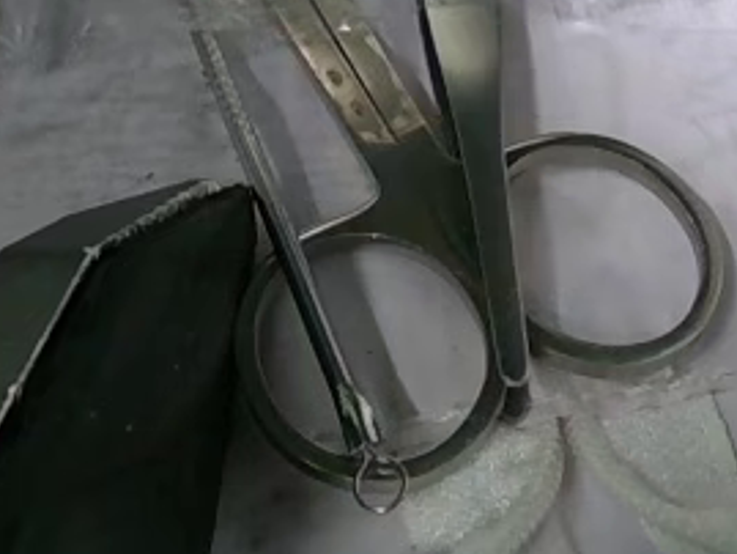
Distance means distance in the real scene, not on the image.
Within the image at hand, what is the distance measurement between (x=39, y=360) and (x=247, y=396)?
0.03m

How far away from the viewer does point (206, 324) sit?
9.0 centimetres

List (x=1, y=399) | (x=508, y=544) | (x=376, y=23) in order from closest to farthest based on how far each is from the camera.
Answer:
(x=1, y=399)
(x=508, y=544)
(x=376, y=23)

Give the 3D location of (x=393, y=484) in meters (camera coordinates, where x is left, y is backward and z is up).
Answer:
(-0.002, -0.090, -0.017)

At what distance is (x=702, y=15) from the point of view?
11.5cm

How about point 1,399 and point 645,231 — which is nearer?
point 1,399

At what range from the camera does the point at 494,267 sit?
0.320 feet

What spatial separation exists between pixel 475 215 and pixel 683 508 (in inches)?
1.25

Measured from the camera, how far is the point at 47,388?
66 mm

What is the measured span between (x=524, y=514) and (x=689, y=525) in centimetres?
1.3

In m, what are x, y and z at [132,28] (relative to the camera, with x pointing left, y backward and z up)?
(0.025, -0.117, 0.027)

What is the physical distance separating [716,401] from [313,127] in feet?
0.16

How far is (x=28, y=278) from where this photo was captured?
0.07 meters

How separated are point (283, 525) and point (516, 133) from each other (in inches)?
1.76

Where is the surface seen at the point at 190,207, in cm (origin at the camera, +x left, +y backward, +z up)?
(1.4, -9.0, 0.6)

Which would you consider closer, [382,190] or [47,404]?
[47,404]

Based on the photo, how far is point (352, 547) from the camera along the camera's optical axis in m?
0.09

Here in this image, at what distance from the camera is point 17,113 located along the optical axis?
0.11 meters

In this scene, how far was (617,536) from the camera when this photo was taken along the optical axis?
0.09 meters

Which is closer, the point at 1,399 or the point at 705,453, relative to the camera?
the point at 1,399

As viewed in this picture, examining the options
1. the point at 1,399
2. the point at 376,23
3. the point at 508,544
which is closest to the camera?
the point at 1,399

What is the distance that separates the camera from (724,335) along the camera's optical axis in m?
0.09

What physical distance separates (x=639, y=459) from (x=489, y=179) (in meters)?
0.03
